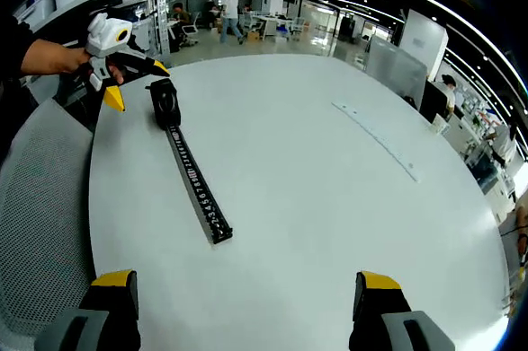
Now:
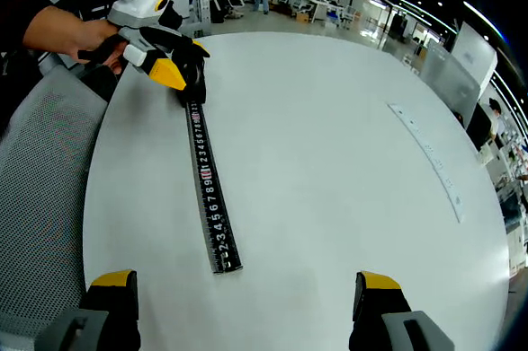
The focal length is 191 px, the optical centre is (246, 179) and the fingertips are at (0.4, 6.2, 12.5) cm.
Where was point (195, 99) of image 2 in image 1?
[172, 122]
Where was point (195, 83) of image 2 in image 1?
[172, 109]
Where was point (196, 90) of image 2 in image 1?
[173, 114]
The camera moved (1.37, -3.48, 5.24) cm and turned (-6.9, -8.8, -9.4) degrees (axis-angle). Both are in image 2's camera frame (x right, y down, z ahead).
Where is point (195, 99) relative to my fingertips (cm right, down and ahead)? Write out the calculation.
Same point in image 1: (172, 122)
Lens distortion: too large to triangulate
Estimated depth ≈ 26.3 cm
Right of the camera ≈ -7.7 cm
Down from the camera ≈ -12.2 cm
From the fingertips = (right, down, depth) - fingertips = (-7.7, -12.2, 26.3) - (0.4, 6.2, 12.5) = (-8.1, -18.4, 13.8) cm
Would the fingertips close on that exact spot? no
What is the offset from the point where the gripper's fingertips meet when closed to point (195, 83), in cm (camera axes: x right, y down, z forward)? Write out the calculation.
Same point in image 1: (172, 109)
Lens distortion: too large to triangulate
Estimated depth ≈ 25.1 cm
Right of the camera ≈ -7.6 cm
Down from the camera ≈ -14.2 cm
From the fingertips = (right, down, depth) - fingertips = (-7.6, -14.2, 25.1) - (0.4, 6.2, 12.5) = (-8.0, -20.4, 12.6) cm
Would the fingertips close on that exact spot? no
